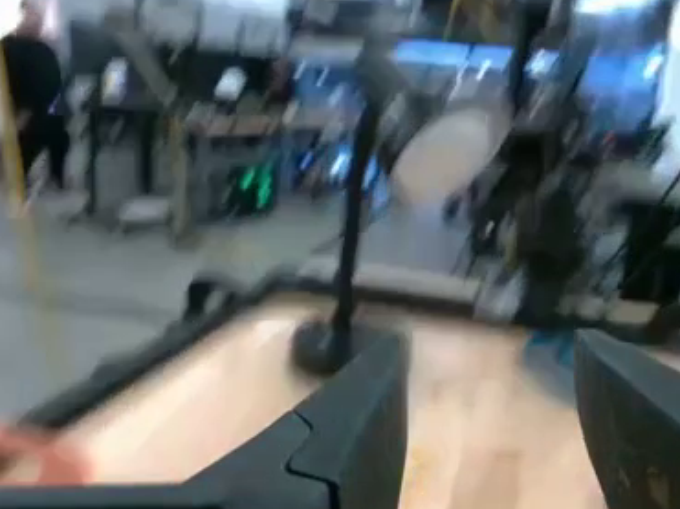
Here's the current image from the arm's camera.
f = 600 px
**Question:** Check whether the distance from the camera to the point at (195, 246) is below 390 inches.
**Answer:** yes

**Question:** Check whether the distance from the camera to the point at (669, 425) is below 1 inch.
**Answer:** no

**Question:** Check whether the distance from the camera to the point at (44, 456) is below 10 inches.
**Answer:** no

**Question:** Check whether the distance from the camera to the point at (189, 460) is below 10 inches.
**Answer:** no

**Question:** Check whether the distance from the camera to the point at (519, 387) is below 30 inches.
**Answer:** yes

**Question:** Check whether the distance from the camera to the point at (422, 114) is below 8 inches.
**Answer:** no

